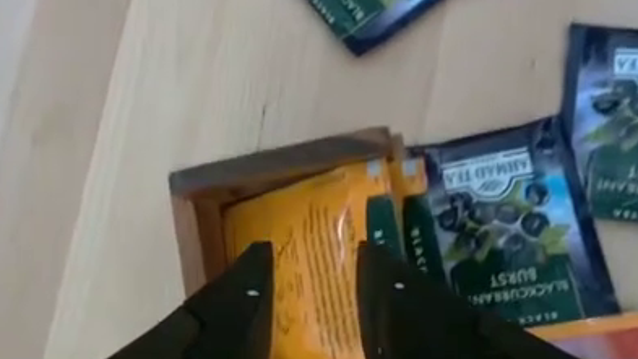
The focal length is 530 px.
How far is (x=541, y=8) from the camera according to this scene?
21.9cm

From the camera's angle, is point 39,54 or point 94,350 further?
point 39,54

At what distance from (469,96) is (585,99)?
0.042 m

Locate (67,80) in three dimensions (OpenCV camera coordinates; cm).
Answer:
(-11.7, -4.6, 23.3)

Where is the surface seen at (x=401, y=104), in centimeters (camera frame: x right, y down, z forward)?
(3.3, -3.0, 21.9)

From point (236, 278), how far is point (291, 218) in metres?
0.080

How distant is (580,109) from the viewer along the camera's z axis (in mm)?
211

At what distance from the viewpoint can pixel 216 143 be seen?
0.733 ft

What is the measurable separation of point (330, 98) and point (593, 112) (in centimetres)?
10.0

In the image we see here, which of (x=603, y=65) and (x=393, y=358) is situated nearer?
(x=393, y=358)

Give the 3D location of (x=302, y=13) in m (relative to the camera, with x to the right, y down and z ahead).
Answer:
(-0.007, -0.071, 0.228)

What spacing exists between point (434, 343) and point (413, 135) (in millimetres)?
151

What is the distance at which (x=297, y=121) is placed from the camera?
222 mm

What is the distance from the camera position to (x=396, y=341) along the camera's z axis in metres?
0.087

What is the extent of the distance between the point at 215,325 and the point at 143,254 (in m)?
0.164

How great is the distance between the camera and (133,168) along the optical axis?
225 mm

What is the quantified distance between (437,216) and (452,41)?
0.072m

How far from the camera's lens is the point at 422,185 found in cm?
16.4

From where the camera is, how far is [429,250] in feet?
0.534

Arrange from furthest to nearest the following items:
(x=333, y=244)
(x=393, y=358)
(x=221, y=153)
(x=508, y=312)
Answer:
(x=221, y=153) > (x=508, y=312) > (x=333, y=244) > (x=393, y=358)

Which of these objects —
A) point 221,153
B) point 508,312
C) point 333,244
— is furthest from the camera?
point 221,153

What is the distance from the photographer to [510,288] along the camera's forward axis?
0.665 ft

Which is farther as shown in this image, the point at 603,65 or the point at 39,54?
the point at 39,54
